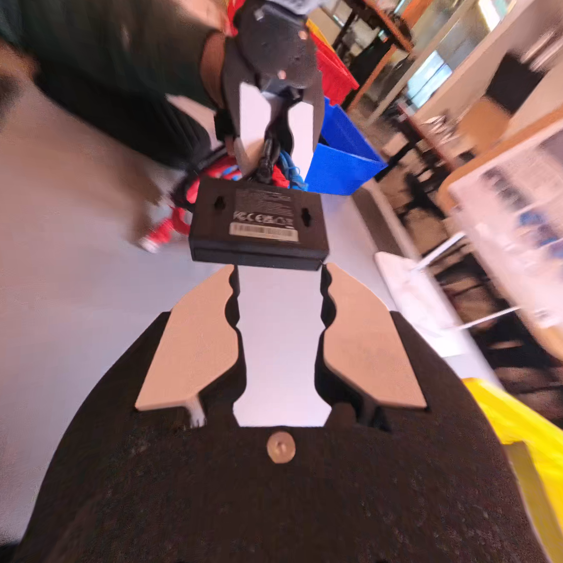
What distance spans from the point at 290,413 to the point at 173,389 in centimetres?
19.2

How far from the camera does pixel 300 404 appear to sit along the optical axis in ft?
0.78

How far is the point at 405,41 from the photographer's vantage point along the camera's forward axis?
2438 millimetres

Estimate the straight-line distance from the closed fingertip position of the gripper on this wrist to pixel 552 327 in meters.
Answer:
0.39

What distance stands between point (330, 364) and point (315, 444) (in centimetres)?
2.5

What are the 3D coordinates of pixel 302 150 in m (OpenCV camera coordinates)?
(0.020, -0.121, 0.218)

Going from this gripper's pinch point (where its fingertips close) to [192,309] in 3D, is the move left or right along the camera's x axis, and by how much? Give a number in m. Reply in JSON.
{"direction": "left", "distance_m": 0.035}

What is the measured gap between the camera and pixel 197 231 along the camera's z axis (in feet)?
0.42

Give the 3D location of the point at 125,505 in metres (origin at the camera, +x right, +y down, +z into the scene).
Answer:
(-0.028, 0.040, 0.042)

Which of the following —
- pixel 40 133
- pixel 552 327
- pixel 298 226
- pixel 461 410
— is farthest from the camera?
pixel 552 327

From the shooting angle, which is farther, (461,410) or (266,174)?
(266,174)

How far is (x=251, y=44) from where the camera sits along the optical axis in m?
0.18

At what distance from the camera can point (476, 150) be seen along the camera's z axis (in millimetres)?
1690

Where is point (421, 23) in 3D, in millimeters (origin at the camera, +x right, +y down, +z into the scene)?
(2533, -4676, 4273)

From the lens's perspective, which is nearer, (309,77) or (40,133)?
(309,77)

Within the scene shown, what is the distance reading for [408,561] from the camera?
0.04m

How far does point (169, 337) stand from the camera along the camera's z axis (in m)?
0.08

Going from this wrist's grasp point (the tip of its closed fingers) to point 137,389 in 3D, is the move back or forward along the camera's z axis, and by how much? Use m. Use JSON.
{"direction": "back", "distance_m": 0.080}

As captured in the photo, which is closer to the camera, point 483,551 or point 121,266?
point 483,551

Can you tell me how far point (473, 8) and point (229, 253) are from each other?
6.76m

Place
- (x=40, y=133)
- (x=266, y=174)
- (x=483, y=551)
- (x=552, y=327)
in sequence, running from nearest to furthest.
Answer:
(x=483, y=551) < (x=266, y=174) < (x=40, y=133) < (x=552, y=327)

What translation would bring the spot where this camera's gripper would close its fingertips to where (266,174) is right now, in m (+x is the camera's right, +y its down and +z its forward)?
(-0.011, -0.072, 0.032)

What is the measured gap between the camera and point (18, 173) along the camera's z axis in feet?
0.67

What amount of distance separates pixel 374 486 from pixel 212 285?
0.09 metres

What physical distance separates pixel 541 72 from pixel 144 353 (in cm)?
222.6

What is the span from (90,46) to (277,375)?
387 millimetres

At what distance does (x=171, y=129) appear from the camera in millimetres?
315
